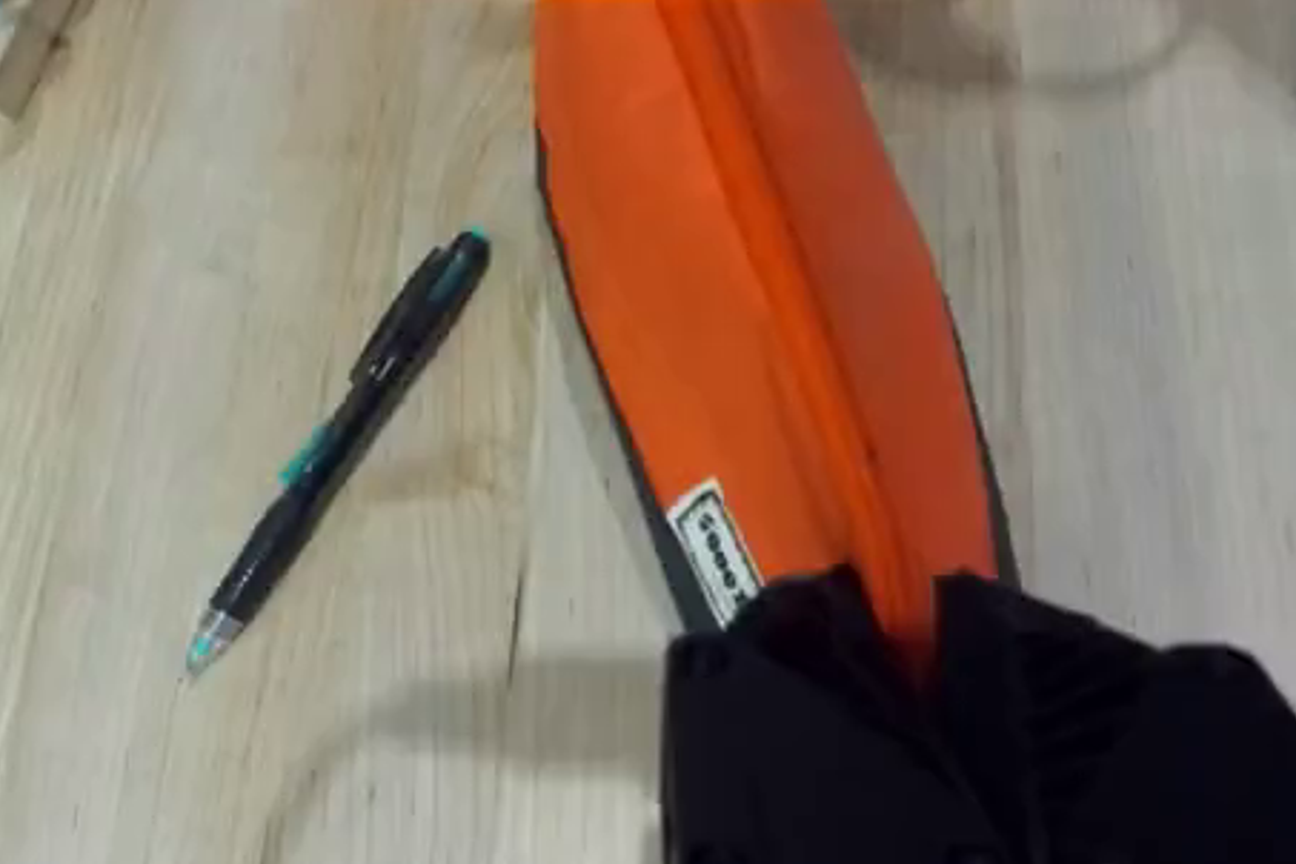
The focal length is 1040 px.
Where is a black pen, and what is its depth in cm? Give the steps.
Position in the image: (416, 321)
Edge pixels: (187, 664), (477, 231)
Apparent span = sqrt((477 - 187)**2 + (664 - 231)**2) = 521 px
True span ~ 14.6 cm
Depth = focal length * true span / apparent span = 1040 * 14.6 / 521 = 29.1 cm
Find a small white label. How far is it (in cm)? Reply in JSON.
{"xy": [722, 562], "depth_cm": 21.8}
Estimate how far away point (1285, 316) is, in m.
0.283
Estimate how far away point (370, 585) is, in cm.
28.6
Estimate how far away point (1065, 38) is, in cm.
31.3
